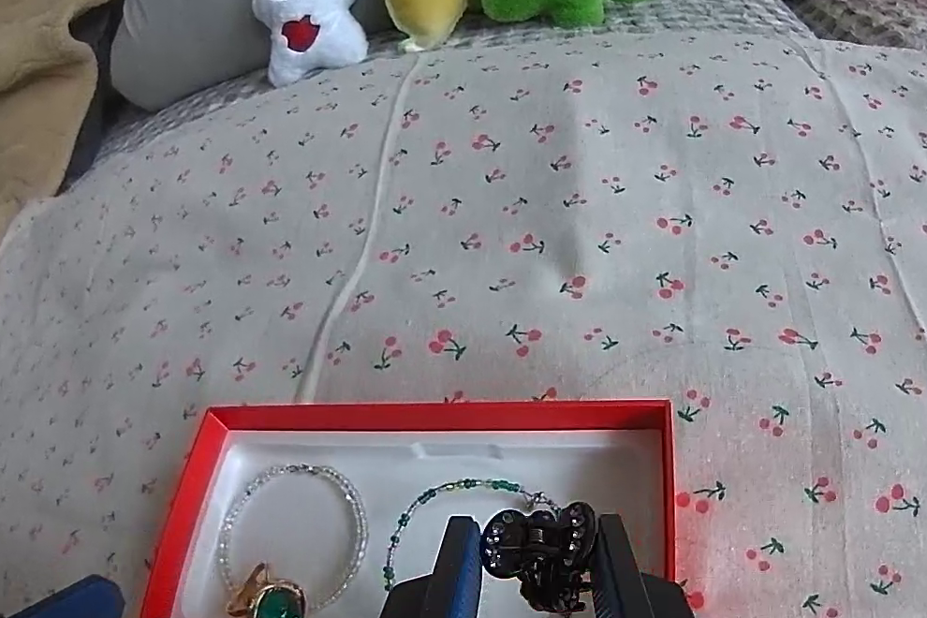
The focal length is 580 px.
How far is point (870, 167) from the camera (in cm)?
28.0
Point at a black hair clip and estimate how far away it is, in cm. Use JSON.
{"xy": [542, 549], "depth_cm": 11.7}
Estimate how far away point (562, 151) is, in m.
0.31
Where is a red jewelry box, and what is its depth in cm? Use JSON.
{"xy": [605, 452], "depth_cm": 18.3}
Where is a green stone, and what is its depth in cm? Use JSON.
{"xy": [282, 604], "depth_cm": 16.0}
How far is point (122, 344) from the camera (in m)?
0.32
